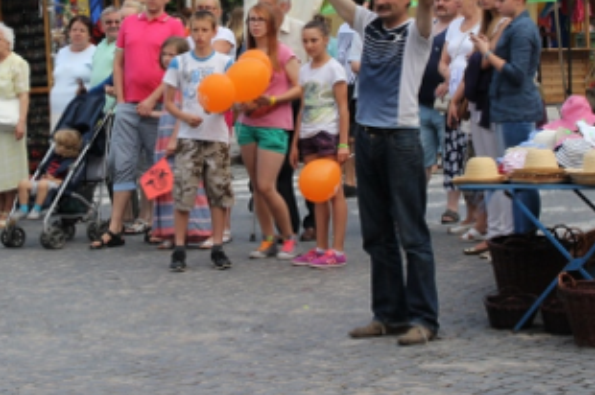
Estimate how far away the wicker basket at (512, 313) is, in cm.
746.7
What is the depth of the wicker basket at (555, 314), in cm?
732.8
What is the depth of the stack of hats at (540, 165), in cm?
747.7
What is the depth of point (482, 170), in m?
7.547
